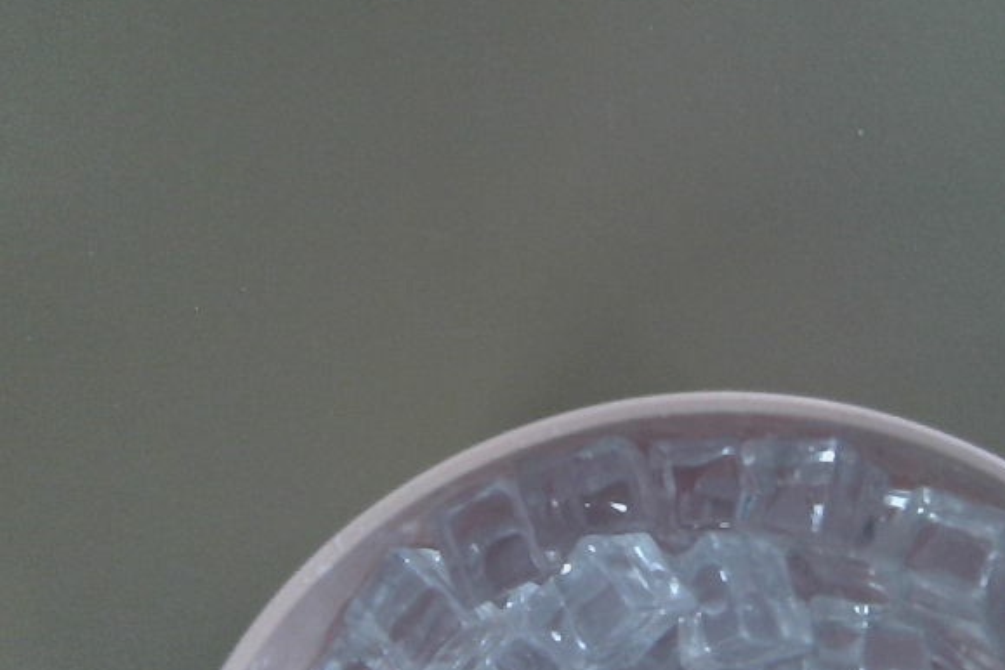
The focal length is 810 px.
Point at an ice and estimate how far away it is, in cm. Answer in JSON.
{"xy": [750, 620], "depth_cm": 17.2}
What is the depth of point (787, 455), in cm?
17.2
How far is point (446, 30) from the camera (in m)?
0.229
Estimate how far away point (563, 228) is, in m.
0.230
